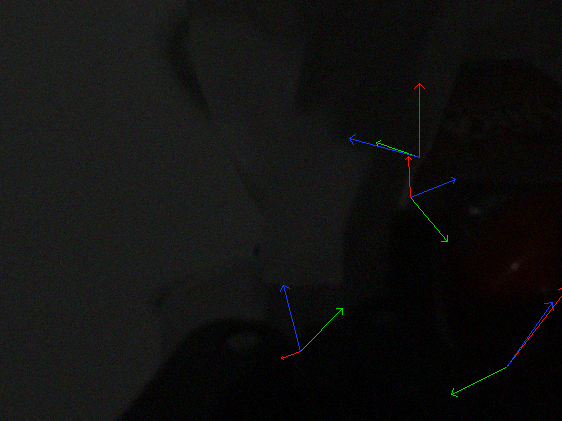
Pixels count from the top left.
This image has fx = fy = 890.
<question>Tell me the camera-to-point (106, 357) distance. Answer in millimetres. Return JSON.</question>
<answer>{"result_mm": 283}</answer>
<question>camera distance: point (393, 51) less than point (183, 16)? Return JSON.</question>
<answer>{"result": true}</answer>
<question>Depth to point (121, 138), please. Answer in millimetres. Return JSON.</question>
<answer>{"result_mm": 254}</answer>
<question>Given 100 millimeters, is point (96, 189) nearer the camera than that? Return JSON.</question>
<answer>{"result": false}</answer>
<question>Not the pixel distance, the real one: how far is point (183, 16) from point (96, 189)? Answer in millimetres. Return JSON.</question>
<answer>{"result_mm": 57}</answer>
